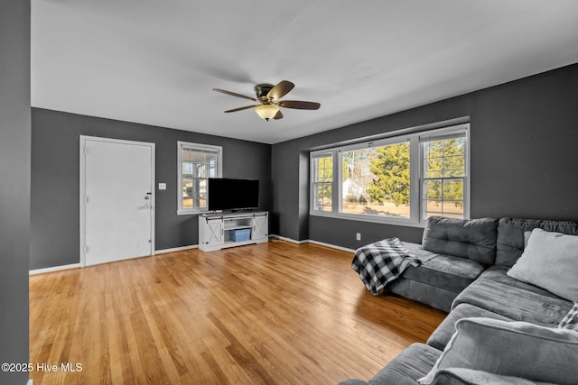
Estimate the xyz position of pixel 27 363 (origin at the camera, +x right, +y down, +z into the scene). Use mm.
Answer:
(-1528, 1003, 1424)

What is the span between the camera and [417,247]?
3197 millimetres

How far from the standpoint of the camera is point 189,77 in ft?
8.94

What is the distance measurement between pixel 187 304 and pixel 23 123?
83.3 inches

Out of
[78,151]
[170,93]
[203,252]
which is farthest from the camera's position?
[203,252]

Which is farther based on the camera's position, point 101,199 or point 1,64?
point 101,199

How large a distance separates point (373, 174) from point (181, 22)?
3.76m

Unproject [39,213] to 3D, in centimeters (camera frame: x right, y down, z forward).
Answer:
(-373, 31, 364)

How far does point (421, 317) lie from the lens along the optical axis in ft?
7.82

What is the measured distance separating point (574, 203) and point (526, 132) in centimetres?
86

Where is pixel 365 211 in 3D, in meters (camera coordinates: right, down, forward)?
(1.47, 0.37, 4.69)

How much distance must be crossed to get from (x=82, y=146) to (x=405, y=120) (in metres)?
5.18

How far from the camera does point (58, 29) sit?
190 cm

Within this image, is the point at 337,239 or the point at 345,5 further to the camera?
the point at 337,239

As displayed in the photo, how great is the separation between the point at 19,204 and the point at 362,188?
14.7 ft

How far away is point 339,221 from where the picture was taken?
5098mm

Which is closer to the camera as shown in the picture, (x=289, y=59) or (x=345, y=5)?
(x=345, y=5)

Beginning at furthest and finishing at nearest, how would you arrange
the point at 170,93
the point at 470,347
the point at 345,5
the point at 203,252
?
the point at 203,252 > the point at 170,93 > the point at 345,5 > the point at 470,347

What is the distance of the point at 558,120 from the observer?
99.7 inches

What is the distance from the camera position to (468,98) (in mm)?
3135

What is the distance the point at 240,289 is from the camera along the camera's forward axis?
10.1 ft

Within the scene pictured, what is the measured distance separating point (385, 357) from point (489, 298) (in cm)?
88

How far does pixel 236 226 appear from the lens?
564 cm
